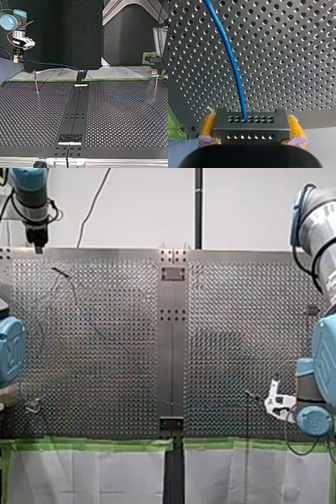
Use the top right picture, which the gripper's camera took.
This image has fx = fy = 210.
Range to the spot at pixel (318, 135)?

565 millimetres

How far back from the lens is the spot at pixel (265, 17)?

344 millimetres

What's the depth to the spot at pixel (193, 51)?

388 millimetres

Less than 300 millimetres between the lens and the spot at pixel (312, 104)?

Nope

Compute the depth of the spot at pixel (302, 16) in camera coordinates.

344 millimetres

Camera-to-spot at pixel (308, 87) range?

432 millimetres

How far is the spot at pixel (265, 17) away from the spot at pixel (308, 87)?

171 millimetres

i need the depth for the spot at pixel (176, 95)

457 millimetres

